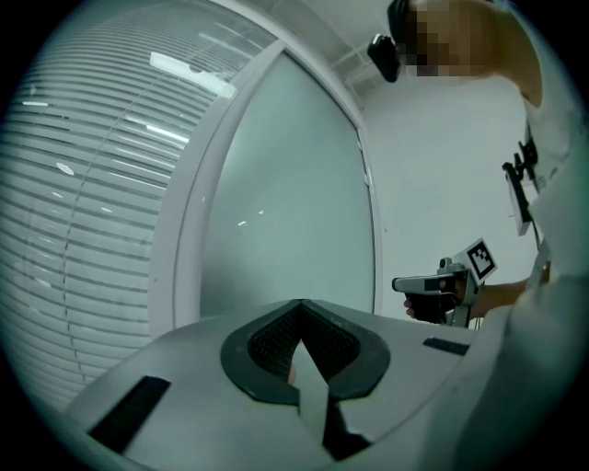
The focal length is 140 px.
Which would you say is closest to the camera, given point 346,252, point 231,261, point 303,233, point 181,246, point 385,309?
point 181,246

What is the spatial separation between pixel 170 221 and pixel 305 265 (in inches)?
12.44

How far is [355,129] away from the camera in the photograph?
100.6 centimetres

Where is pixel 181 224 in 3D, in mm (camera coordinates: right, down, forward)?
(-147, -12, 150)

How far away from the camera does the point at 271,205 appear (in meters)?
0.32

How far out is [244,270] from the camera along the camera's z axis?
0.26 metres

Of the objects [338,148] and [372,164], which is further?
[372,164]

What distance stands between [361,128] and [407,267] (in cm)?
122.2

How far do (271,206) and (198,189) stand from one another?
0.17 m

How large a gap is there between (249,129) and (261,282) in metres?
0.36

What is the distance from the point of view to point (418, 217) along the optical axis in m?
0.79

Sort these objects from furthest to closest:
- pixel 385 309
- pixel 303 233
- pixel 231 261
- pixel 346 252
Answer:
pixel 385 309
pixel 346 252
pixel 303 233
pixel 231 261

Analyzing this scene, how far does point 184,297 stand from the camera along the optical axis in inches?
5.57

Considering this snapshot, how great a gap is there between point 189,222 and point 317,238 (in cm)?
34.0

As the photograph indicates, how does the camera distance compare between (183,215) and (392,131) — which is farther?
(392,131)

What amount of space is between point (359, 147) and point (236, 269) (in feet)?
3.97

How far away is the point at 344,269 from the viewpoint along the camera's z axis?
531 millimetres

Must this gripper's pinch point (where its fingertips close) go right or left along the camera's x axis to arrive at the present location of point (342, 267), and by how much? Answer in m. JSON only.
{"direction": "right", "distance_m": 0.177}

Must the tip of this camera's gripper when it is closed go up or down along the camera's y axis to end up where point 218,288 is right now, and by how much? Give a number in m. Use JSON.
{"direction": "down", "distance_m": 0.041}

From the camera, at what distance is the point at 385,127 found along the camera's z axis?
1032mm

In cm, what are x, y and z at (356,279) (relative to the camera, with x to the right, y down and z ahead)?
(28.8, 21.2, 60.9)

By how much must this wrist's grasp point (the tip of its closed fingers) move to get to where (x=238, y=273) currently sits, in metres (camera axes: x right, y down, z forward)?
(-0.115, 0.021, 0.136)

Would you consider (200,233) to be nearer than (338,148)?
Yes

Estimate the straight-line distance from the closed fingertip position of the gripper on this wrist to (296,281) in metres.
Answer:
0.25

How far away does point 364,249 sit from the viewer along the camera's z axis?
0.71 m

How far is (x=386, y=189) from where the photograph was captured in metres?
0.97

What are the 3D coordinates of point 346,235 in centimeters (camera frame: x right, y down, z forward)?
(21.5, 0.3, 56.8)
